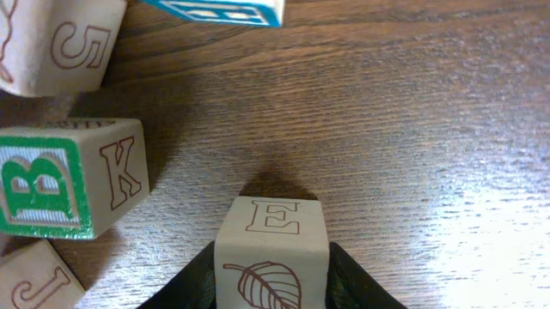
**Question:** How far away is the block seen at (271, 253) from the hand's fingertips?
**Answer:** roughly 0.8 in

